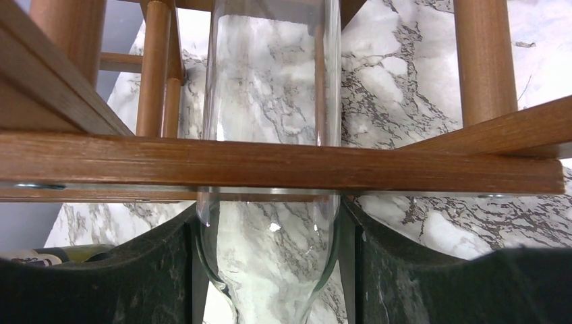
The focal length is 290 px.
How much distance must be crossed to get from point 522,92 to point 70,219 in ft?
1.516

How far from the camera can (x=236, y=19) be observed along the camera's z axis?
0.390ft

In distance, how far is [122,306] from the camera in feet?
0.203

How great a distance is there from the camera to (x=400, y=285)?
0.062 m

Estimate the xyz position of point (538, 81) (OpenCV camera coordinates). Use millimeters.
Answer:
(123, -40, 142)

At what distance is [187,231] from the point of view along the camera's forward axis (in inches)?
3.97

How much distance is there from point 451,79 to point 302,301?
14.1cm

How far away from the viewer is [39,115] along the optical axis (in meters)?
0.042

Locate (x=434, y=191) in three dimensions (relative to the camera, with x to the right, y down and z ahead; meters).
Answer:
(0.032, 0.006, 0.062)

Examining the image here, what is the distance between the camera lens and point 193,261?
108mm

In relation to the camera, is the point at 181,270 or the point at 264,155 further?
the point at 181,270

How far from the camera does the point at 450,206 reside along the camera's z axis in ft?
0.504

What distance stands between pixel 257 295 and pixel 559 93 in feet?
0.542

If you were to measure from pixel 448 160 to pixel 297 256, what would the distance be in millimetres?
65

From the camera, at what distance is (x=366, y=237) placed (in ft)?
0.292

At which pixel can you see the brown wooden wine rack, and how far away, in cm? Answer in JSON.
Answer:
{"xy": [269, 165], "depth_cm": 5.6}

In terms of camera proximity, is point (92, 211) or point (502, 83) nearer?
point (502, 83)

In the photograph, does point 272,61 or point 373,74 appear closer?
point 272,61
